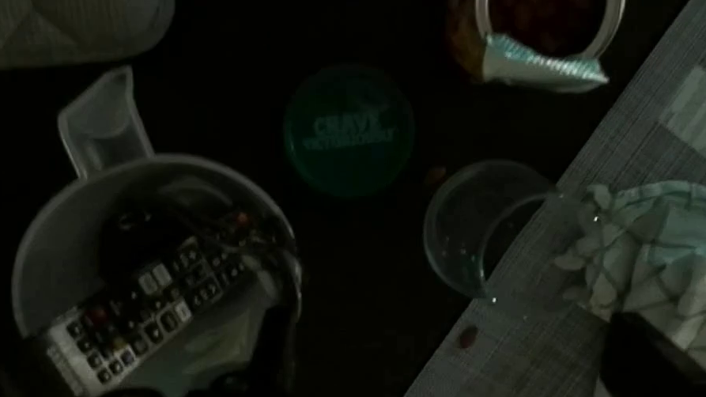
Q: To pick up the green lid at (349, 132), how wide is it across (inches)? Round it.
A: around 3 inches
Q: How far do you reckon the cup at (52, 251) is from the green lid at (349, 132) (inches)? Round it.
A: around 7 inches
Q: Out of the cup at (52, 251) and the green lid at (349, 132), which one is the farther away?
A: the green lid
